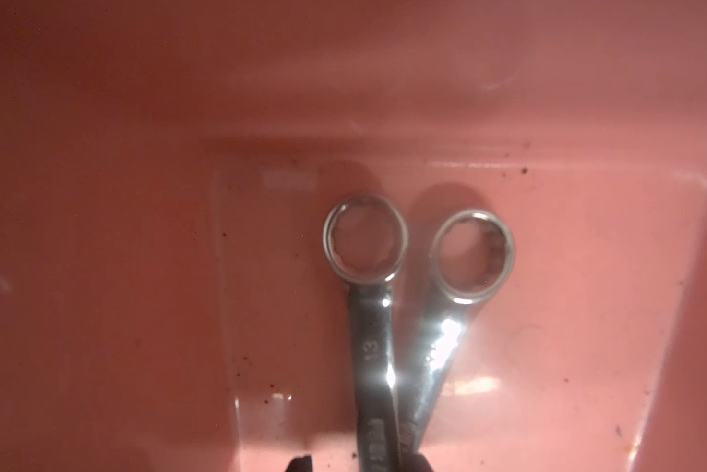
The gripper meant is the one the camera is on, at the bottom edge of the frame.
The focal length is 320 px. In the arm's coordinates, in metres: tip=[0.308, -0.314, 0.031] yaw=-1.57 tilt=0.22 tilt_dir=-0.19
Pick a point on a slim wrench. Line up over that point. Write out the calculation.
Slim wrench: pixel (451, 307)
Going straight down, the gripper lands at: (362, 459)
Gap right in the image ≈ 0.026 m
Gap up in the image ≈ 0.042 m
Image right, in the arm's axes = (cos(yaw), sin(yaw)) = (cos(-1.57), sin(-1.57)) = (0.001, -1.000)
Image up, in the arm's axes = (-sin(yaw), cos(yaw)) = (1.000, 0.001)
Move = gap right · image right + gap up · image up = 0.026 · (0.001, -1.000) + 0.042 · (1.000, 0.001) = (0.042, -0.026) m
New position = tip + move = (0.308, -0.314) + (0.042, -0.026) = (0.350, -0.340) m
Distance to move = √(0.042² + (-0.026)²) = 0.049 m
Already lined up (within 0.02 m)? 0.049 ≥ 0.02, so no
